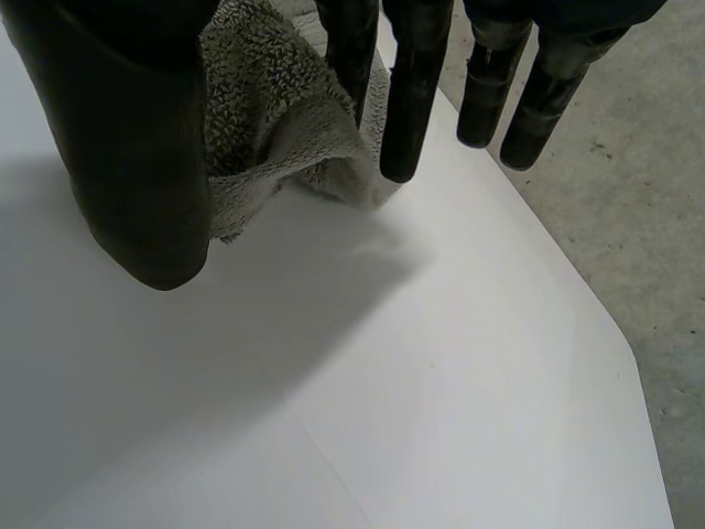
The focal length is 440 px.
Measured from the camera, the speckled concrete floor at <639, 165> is 0.520 m away.
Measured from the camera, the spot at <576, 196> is 0.559 m away.
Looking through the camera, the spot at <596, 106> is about 0.524 m away.
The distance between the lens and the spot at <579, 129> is 0.538 m.
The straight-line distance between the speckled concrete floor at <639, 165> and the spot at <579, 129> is 0.082 m.
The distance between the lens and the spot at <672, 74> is 0.484 m.
